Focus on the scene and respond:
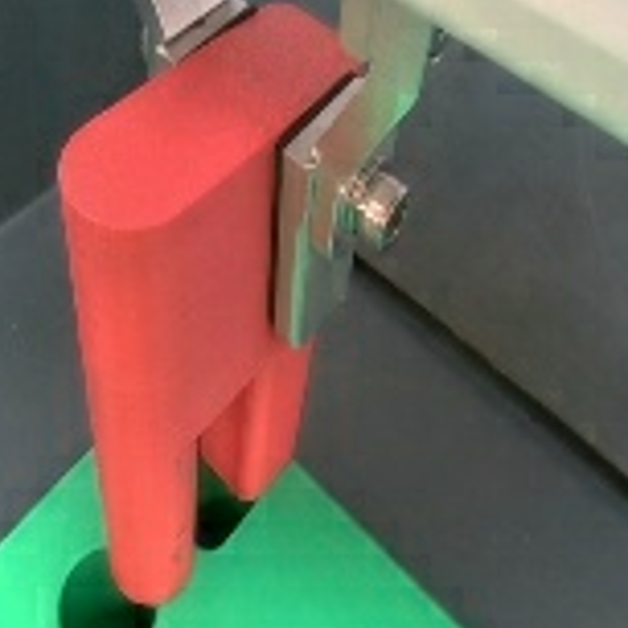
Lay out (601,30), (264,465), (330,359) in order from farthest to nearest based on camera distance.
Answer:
(330,359) > (264,465) > (601,30)

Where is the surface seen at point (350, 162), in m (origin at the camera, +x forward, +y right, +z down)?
(0.114, 0.006, -0.019)

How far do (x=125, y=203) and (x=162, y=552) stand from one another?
7.5 centimetres

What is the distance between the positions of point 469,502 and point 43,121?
238 mm

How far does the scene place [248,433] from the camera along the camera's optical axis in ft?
0.536

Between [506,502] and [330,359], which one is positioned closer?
[506,502]

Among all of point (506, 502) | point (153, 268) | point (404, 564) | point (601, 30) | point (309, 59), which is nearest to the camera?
point (601, 30)

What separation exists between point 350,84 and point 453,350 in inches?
7.86

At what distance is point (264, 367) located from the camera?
0.493 ft

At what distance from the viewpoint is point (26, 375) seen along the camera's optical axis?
25.8 cm

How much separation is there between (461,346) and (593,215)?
2.59 inches

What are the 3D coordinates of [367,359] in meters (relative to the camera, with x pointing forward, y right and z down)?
(0.296, 0.023, 0.016)

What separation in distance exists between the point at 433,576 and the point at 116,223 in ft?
0.611

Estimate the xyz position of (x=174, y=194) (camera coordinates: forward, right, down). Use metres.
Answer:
(0.101, -0.022, -0.014)

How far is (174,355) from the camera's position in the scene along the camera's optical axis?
114 mm

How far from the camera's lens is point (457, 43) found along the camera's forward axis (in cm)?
30.7

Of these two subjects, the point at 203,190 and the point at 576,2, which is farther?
the point at 203,190

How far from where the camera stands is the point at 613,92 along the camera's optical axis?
0.238 ft

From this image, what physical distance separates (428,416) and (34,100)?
21.5 cm

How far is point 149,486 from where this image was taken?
0.431 feet

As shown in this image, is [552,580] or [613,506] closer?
[552,580]

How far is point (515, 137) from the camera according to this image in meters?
0.296

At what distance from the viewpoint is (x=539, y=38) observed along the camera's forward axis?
0.244ft
